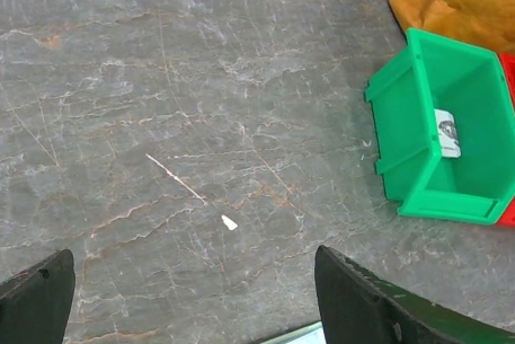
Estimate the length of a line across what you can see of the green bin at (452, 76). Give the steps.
True size ≈ 18.9 cm
Edge pixels: (433, 34), (461, 220)
Apparent size = √((461 - 433)² + (220 - 34)²) = 188 px
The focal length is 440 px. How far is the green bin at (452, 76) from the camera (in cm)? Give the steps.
Distance = focal length × true size / apparent size = 440 × 18.9 / 188 = 44.2 cm
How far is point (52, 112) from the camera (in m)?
0.374
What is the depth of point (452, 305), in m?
0.440
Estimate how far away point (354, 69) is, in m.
0.506
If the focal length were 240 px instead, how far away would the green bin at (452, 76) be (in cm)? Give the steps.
Distance = focal length × true size / apparent size = 240 × 18.9 / 188 = 24.1 cm
